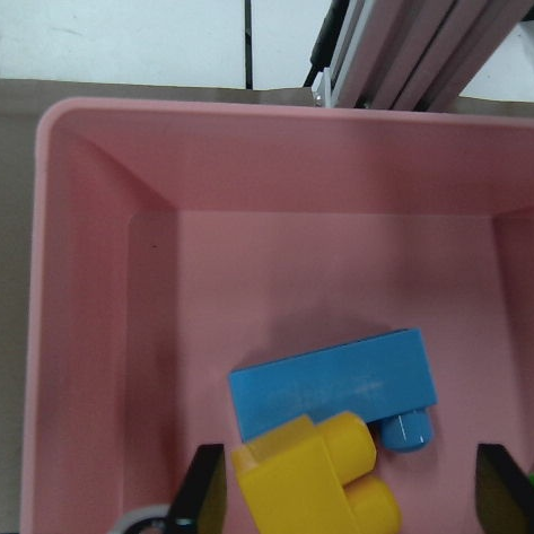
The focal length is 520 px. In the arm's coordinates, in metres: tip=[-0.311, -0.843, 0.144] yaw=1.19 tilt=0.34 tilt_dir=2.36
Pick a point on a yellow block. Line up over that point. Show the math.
Yellow block: pixel (294, 471)
Where the gripper would land: (320, 434)
Offset right in the picture ≈ -0.012 m
Offset up in the picture ≈ -0.015 m
Picture right, in the arm's axes = (cos(yaw), sin(yaw)) = (cos(1.19), sin(1.19)) = (0.372, 0.928)
Picture up, in the arm's axes = (-sin(yaw), cos(yaw)) = (-0.928, 0.372)
Move = offset right × picture right + offset up × picture up = -0.012 × (0.372, 0.928) + (-0.015) × (-0.928, 0.372) = (0.009, -0.017) m
Goal = tip + move = (-0.311, -0.843) + (0.009, -0.017) = (-0.302, -0.860) m
Distance to move = √(0.009² + (-0.017)²) = 0.019 m
Lined up already (within 0.02 m)? 0.019 < 0.02, so yes
